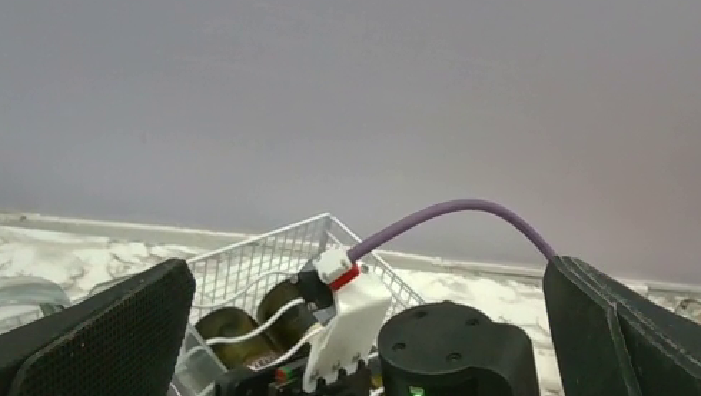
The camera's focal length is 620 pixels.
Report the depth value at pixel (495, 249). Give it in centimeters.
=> 90.1 cm
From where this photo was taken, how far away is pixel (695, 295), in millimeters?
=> 961 mm
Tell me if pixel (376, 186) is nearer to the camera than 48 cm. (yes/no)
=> No
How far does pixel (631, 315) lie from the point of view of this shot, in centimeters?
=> 10.0 cm
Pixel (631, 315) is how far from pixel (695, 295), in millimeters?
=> 1012 mm
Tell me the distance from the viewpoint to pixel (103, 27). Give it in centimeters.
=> 68.0 cm
